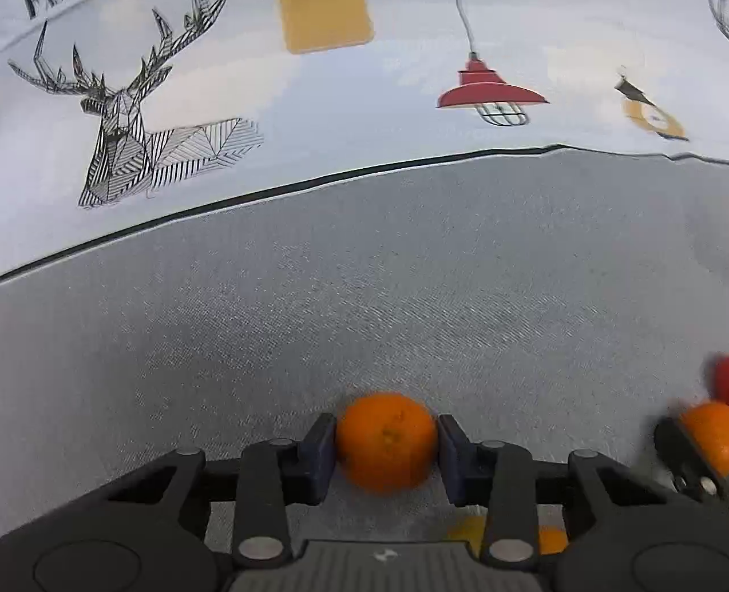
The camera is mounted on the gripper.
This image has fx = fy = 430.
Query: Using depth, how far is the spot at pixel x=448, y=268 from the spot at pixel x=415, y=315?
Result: 29 mm
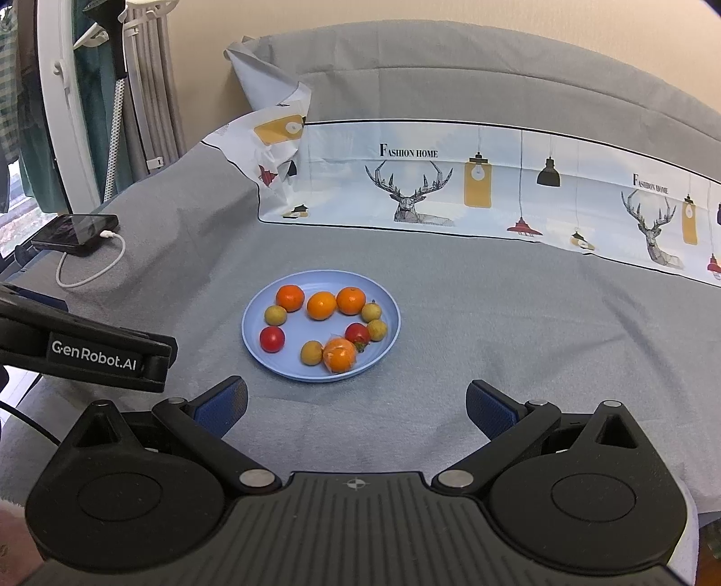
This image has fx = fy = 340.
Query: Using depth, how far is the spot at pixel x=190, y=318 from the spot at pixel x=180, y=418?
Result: 417 mm
